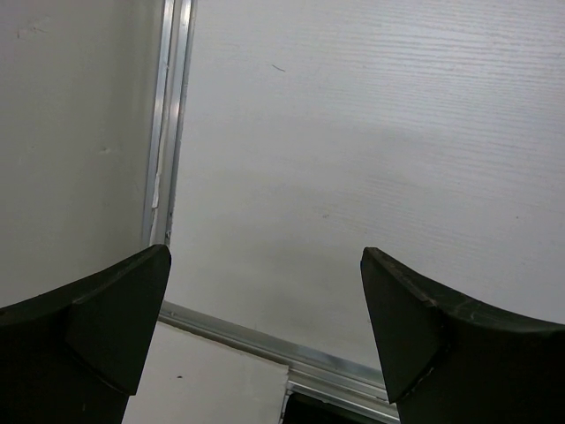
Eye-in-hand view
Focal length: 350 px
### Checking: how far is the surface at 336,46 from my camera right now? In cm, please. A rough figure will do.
The camera is 29cm from the surface at 336,46.

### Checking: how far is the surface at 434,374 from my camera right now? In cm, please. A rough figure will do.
The camera is 8cm from the surface at 434,374.

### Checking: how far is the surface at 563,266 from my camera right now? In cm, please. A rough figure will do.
The camera is 27cm from the surface at 563,266.

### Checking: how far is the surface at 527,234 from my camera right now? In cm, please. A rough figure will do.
The camera is 27cm from the surface at 527,234.

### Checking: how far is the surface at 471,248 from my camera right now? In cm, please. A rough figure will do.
The camera is 29cm from the surface at 471,248.

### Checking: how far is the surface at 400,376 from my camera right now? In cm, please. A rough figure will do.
The camera is 10cm from the surface at 400,376.

